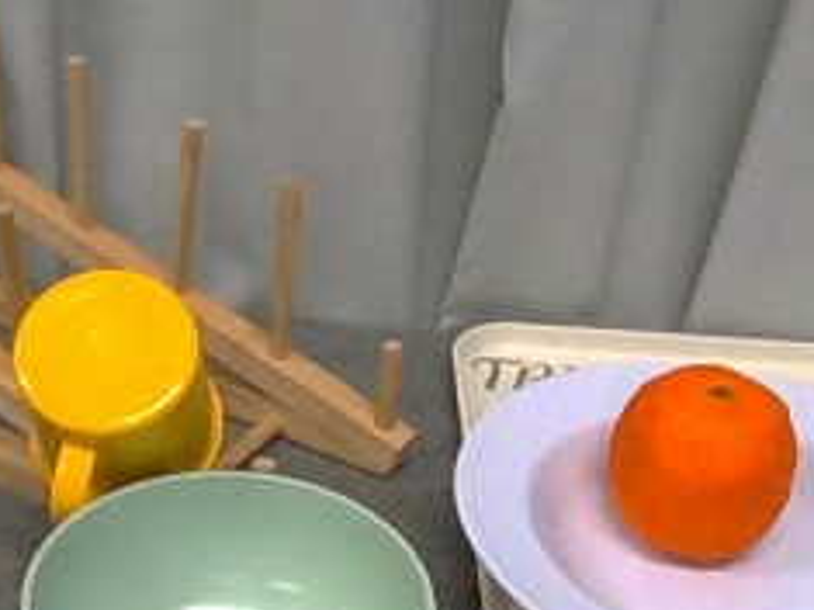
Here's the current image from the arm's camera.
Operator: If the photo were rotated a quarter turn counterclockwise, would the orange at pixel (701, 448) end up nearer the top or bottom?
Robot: Top
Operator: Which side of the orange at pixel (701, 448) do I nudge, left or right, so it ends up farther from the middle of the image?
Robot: Left
